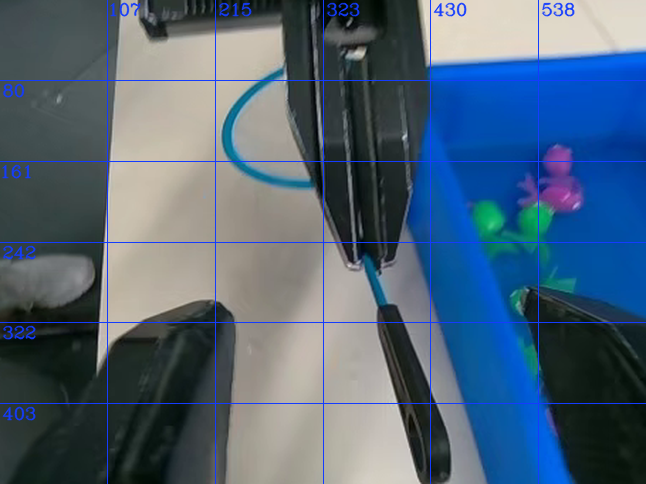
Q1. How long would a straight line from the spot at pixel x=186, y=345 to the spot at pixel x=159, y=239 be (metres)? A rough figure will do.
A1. 0.27

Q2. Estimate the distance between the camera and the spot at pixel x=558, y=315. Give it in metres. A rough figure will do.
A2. 0.09

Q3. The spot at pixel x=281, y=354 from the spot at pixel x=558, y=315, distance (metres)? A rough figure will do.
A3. 0.22

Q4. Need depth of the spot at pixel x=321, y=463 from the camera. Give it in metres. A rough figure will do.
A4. 0.26

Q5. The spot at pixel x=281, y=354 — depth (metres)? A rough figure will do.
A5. 0.29

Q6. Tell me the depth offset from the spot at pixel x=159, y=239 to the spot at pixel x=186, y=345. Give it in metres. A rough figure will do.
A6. -0.26

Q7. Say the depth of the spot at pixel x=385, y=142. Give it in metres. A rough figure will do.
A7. 0.13

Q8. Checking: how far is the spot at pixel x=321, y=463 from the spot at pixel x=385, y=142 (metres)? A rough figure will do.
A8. 0.18

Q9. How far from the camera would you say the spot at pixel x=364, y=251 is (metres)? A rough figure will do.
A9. 0.14

